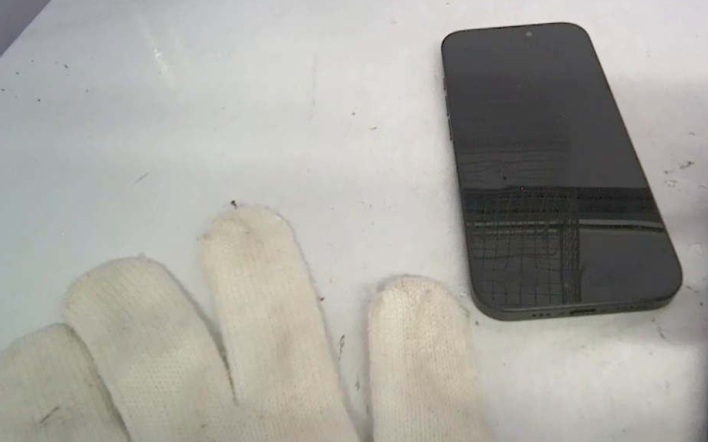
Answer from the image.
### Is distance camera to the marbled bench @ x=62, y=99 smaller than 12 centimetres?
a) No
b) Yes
a) No

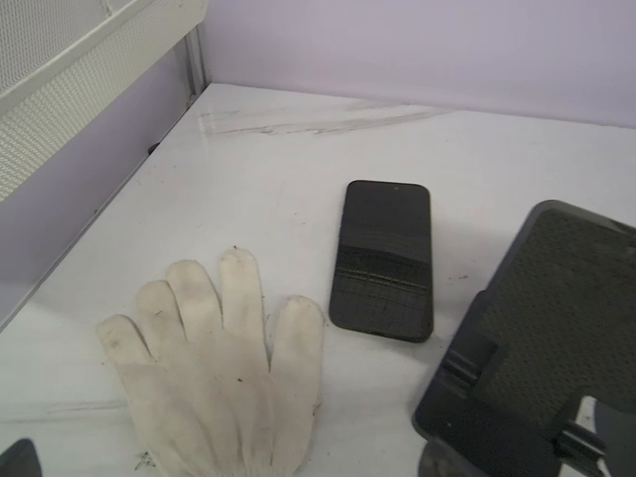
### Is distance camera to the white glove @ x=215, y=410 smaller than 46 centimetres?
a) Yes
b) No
a) Yes

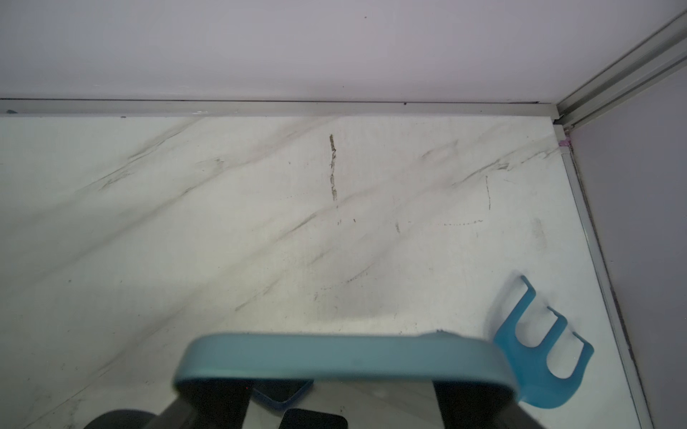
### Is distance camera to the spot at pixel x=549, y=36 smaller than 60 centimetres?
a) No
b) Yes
b) Yes

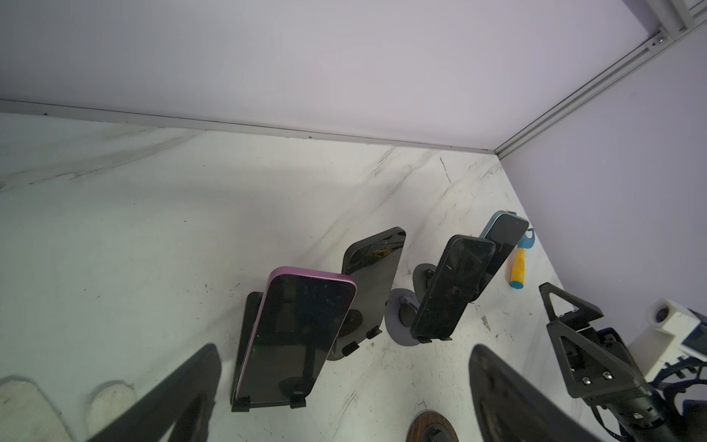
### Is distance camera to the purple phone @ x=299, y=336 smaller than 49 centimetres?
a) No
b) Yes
b) Yes

